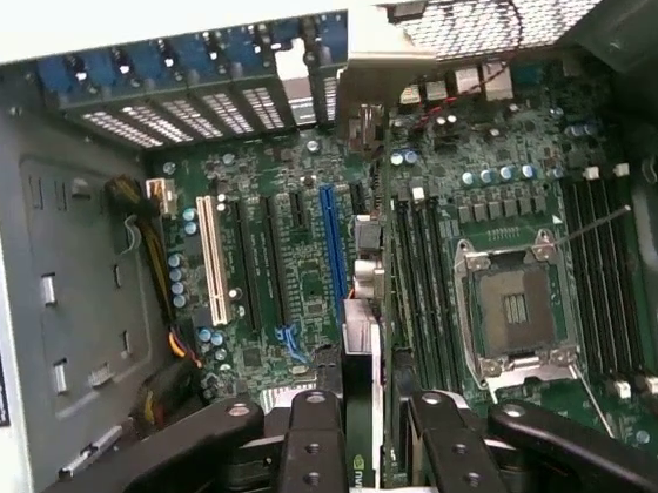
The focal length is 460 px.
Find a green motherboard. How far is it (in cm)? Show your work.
Position in the image: (482, 175)
Endpoints: (187, 320), (636, 254)
Apparent span = sqrt((636 - 187)^2 + (320 - 254)^2) = 454 px
Physical span ≈ 31.1 cm
Depth = focal length * physical span / apparent span = 460 * 31.1 / 454 = 31.5 cm
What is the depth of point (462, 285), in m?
0.314
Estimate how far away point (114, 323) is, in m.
0.252
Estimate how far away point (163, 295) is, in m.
0.308
